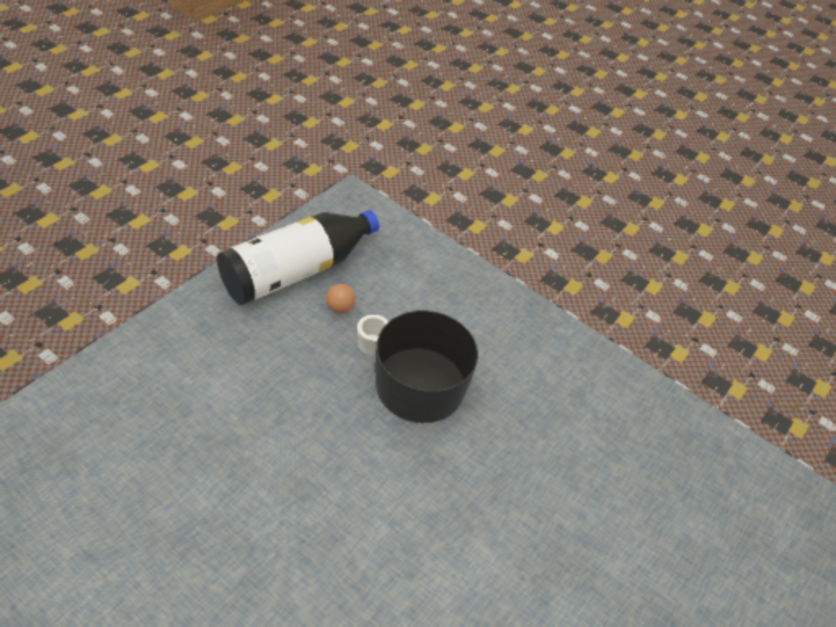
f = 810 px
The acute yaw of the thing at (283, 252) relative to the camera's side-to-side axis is 37 degrees.
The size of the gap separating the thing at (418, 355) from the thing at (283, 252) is 13.9cm.
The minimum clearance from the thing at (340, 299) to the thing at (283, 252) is 3.1cm.
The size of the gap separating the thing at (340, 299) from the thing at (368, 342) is 3.1cm.
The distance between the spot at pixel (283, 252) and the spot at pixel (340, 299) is 8.8cm.
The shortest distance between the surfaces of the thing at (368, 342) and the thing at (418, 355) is 0.6cm.
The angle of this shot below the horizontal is 49 degrees.
